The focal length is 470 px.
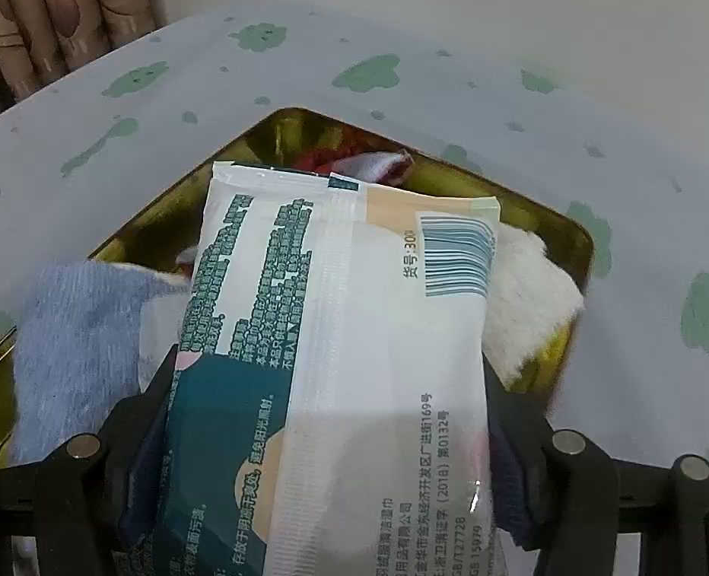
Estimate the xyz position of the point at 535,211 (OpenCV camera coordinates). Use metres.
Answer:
(0.083, -0.033, 0.202)

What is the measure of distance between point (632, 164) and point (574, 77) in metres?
0.097

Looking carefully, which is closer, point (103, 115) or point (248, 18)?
point (103, 115)

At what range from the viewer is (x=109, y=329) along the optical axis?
0.427 ft

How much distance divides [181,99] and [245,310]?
27.7 cm

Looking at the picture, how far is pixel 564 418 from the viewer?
0.628 ft

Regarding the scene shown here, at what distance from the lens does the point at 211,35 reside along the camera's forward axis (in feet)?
1.302

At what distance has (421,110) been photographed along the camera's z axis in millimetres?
321

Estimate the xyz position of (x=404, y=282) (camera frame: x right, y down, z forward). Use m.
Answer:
(0.012, -0.001, 0.112)

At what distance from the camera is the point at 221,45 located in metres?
0.366

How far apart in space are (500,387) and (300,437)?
4.4cm

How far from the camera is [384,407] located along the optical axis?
0.312 ft

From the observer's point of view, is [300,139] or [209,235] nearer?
[209,235]

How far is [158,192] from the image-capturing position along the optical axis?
0.260 meters

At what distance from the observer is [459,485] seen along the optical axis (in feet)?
0.286

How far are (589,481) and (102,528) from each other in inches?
3.26

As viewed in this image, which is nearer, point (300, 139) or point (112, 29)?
point (300, 139)

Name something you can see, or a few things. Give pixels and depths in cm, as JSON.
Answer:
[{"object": "gold tin tray", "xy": [571, 231], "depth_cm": 19.5}, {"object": "light blue towel", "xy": [77, 338], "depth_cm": 12.3}]
